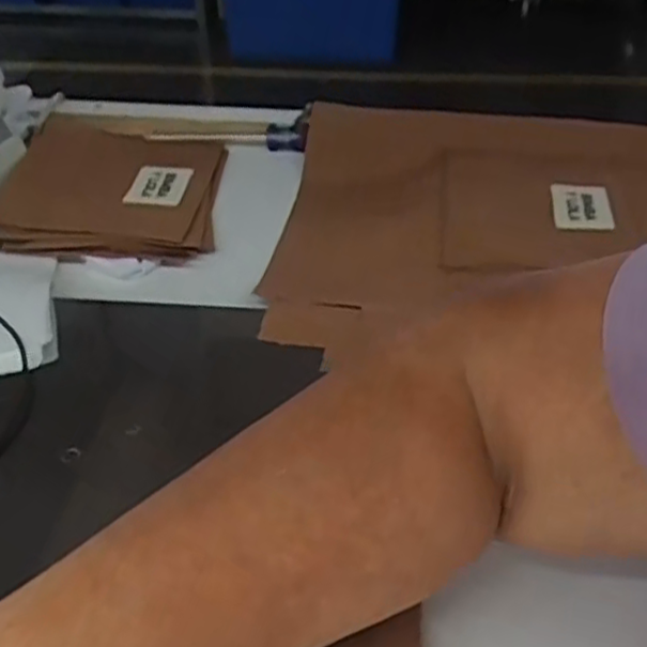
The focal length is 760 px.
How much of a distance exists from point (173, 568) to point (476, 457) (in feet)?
0.359

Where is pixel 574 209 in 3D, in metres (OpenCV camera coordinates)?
(0.184, -0.084, 0.557)

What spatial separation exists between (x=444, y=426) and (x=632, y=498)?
6.5 cm

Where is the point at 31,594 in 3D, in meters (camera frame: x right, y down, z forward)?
(-0.094, 0.087, 0.247)

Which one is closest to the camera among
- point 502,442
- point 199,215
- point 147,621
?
point 147,621

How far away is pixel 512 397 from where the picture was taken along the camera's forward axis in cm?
26.0

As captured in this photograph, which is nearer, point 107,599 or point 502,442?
point 107,599

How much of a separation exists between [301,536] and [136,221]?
34.2 cm

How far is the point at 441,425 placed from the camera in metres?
0.262

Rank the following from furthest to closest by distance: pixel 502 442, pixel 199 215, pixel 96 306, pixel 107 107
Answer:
1. pixel 107 107
2. pixel 199 215
3. pixel 96 306
4. pixel 502 442

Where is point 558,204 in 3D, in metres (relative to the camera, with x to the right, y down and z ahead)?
(0.184, -0.093, 0.594)

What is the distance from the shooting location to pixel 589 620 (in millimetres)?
318

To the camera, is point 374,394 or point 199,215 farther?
point 199,215

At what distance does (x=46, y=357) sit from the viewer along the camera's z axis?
0.435 metres

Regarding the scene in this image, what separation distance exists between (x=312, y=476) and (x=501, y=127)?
0.459 metres

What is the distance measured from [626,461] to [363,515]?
86 millimetres

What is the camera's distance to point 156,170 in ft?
1.971

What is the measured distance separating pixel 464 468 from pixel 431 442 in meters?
0.017

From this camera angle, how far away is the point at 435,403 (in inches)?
10.31

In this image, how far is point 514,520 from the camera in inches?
11.14

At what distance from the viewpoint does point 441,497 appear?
0.863 ft

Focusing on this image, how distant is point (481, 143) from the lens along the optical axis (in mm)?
640

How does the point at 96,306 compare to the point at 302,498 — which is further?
the point at 96,306
